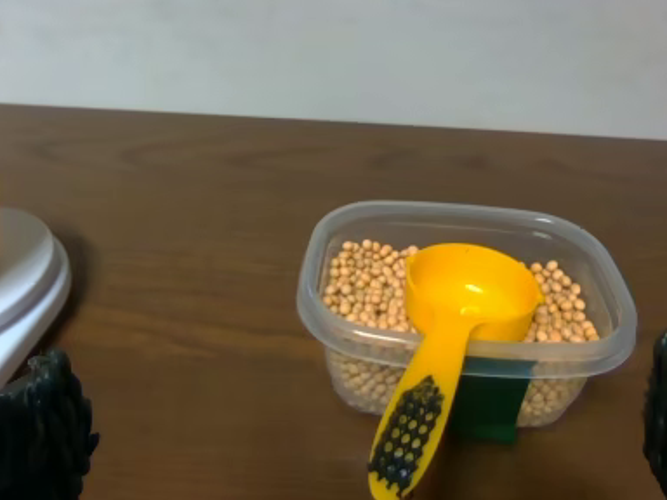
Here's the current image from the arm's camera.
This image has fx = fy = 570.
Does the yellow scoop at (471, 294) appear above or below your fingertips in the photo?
Above

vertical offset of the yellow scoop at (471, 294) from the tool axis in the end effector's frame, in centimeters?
Down by 8.8cm

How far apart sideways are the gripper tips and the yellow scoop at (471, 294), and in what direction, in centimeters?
Right by 5.9cm

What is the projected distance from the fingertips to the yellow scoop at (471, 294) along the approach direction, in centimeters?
16.9cm

